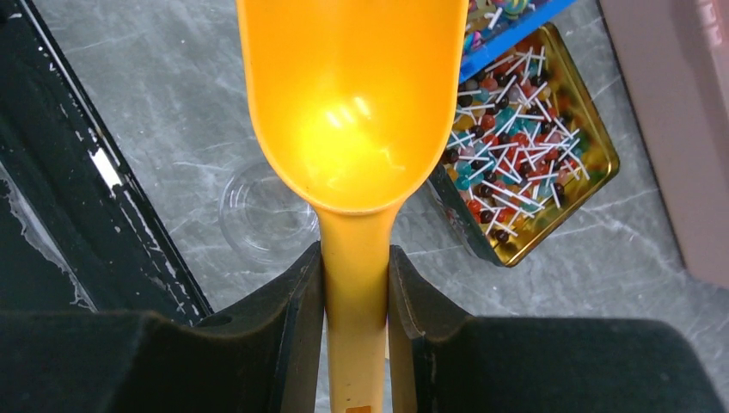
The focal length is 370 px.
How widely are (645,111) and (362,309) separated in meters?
0.461

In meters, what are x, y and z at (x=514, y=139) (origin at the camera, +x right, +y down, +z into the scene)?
(0.146, -0.066, 0.380)

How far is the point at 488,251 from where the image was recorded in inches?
13.44

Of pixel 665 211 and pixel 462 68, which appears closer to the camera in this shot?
pixel 462 68

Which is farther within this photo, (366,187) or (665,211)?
(665,211)

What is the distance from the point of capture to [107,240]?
0.952ft

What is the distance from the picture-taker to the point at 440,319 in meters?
0.077

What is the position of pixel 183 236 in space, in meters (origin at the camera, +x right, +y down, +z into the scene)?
(-0.156, 0.026, 0.308)

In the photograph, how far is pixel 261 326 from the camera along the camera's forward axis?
0.068 m

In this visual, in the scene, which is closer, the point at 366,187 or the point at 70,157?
the point at 366,187

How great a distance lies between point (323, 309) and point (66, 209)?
0.268 meters

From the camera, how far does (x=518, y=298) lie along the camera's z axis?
0.411 m

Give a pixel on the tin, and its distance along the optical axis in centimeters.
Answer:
(604, 163), 38.7 centimeters

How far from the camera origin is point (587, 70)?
0.423m

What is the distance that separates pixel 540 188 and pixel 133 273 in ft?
1.267

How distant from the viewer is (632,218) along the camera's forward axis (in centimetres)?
45.6

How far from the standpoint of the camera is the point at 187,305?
0.311 metres

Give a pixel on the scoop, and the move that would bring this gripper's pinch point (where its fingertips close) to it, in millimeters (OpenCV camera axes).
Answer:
(352, 103), offset (0, -51, -31)
